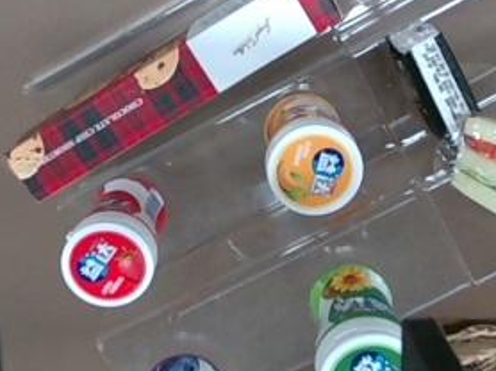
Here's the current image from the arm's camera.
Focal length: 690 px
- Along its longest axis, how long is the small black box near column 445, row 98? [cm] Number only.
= 6.9
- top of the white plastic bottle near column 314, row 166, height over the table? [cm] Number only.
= 17.2
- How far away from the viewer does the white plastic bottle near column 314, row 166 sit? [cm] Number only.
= 38.9
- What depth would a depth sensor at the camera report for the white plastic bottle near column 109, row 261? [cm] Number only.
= 40.0
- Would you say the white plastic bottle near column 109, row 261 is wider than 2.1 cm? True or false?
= True.
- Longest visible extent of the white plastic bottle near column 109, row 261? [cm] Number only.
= 8.8
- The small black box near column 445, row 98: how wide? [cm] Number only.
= 2.9
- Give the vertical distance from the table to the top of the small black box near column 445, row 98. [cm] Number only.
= 14.3
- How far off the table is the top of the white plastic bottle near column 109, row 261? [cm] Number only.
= 17.2
